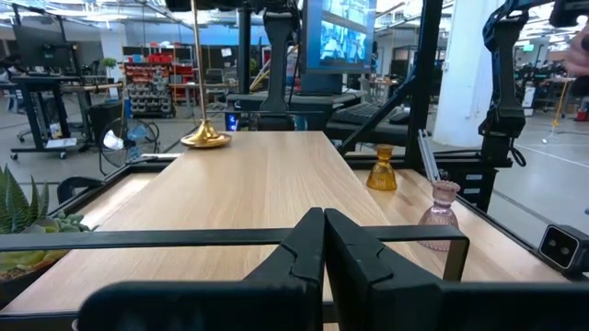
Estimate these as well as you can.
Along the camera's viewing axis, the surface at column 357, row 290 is 6.8 cm out.
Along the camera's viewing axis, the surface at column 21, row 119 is 351.3 cm out.
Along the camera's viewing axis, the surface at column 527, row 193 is 215.6 cm out.
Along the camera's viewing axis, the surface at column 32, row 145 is 288.4 cm out.
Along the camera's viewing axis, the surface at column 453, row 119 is 304.9 cm out.
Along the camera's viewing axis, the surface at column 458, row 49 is 285.8 cm out.
